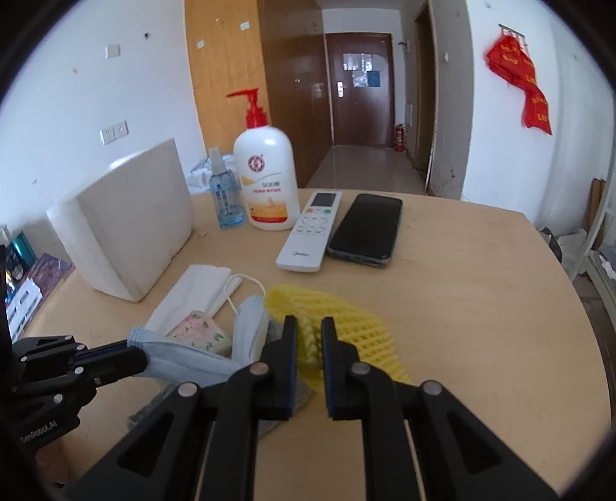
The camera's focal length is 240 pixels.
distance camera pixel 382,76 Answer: 2684 mm
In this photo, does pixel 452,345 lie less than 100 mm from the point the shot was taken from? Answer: no
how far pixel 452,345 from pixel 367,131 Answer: 3994 mm
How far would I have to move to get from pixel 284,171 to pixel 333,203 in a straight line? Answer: 99 mm
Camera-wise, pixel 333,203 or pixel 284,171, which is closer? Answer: pixel 284,171
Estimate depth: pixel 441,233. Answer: 298 mm
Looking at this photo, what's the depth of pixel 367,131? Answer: 3377 mm
